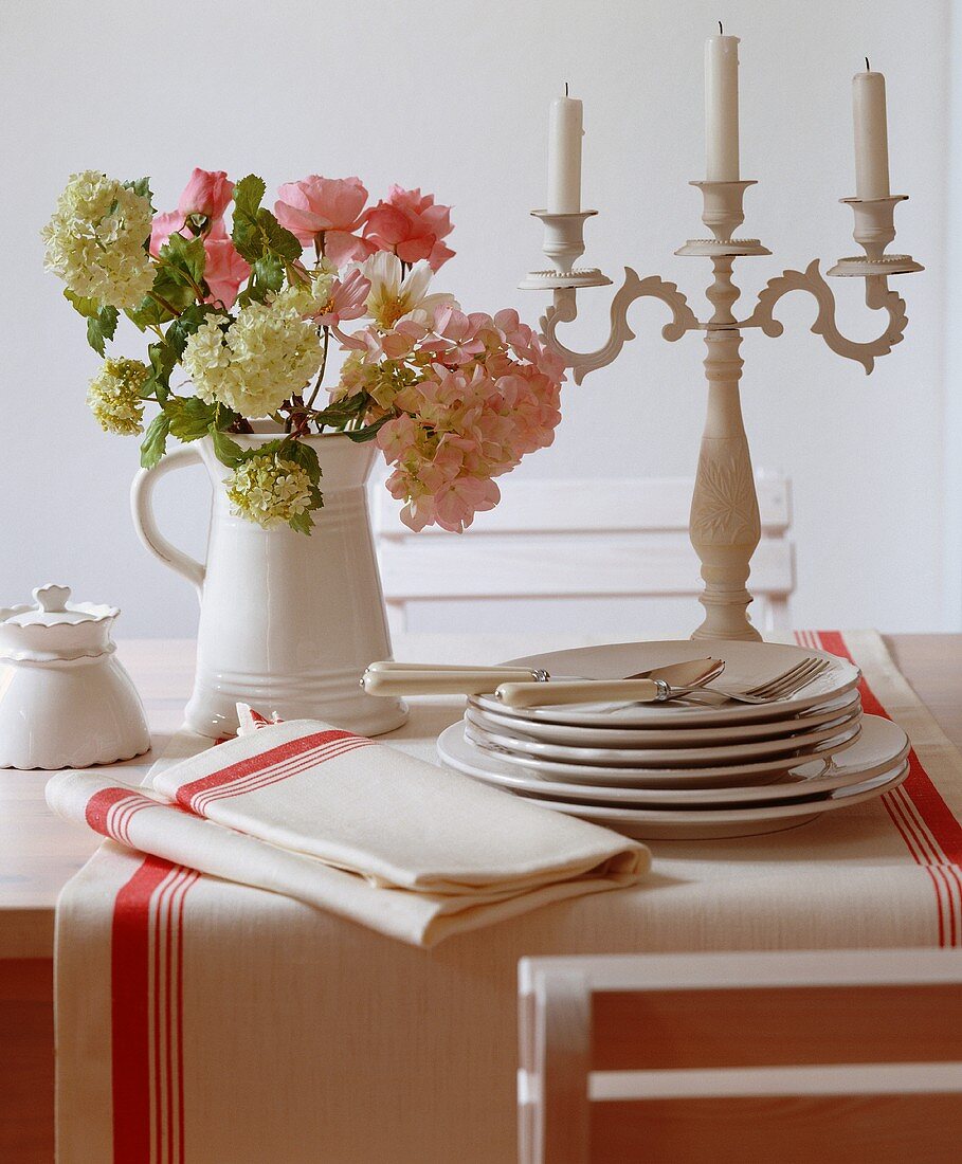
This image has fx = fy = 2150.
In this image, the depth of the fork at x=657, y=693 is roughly 4 feet.
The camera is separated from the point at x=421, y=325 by 5 feet.
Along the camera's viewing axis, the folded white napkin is 4 feet out.
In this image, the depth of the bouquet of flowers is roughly 4 feet.
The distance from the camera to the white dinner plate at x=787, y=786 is 4 feet.
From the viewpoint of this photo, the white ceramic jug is 5 feet away.
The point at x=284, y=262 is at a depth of 5 feet.
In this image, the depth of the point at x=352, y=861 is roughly 4 feet.
